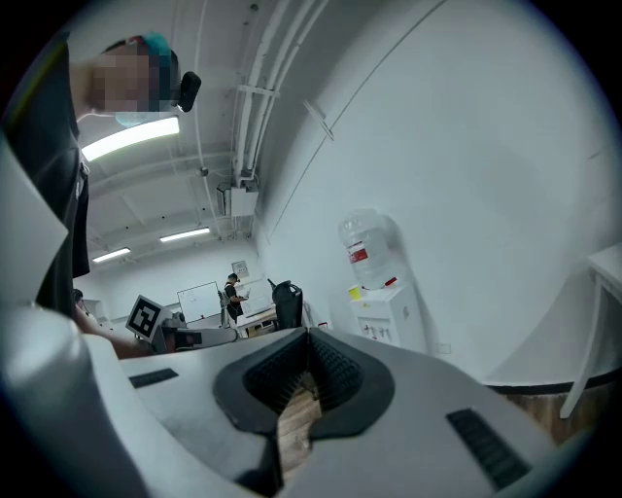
What's the camera depth reading for point x=357, y=184 (cm)? 98cm.
Looking from the camera, how much further away is point x=188, y=300 than point x=270, y=356 (cm)? 317cm.
Does the camera see point x=177, y=279 from a shorter distance than point x=346, y=359? Nope.
